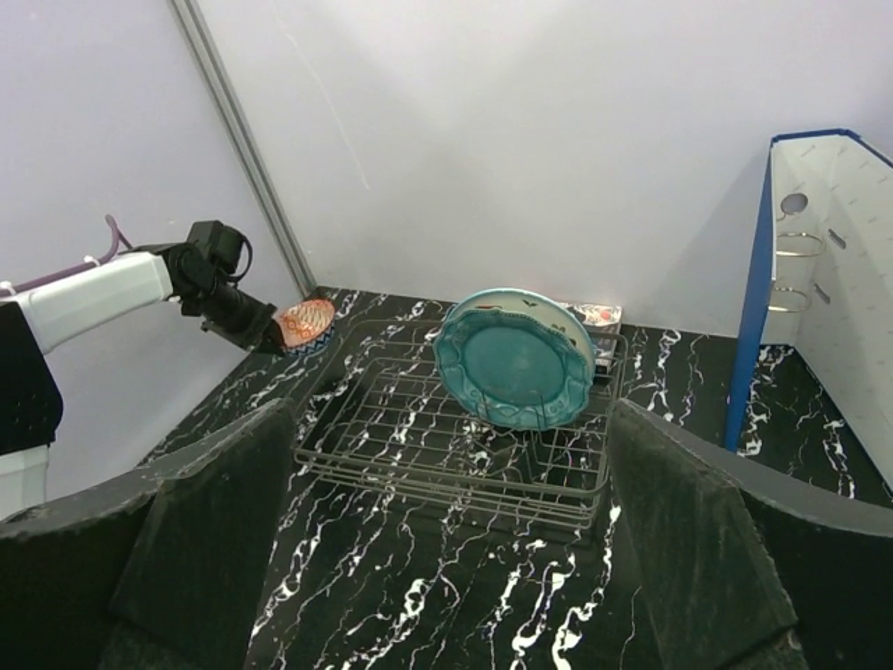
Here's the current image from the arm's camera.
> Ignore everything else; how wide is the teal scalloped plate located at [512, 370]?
8.1 inches
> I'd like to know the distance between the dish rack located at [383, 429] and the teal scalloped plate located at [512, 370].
9.2 inches
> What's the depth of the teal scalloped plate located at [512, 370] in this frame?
27.9 inches
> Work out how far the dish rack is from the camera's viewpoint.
32.3 inches
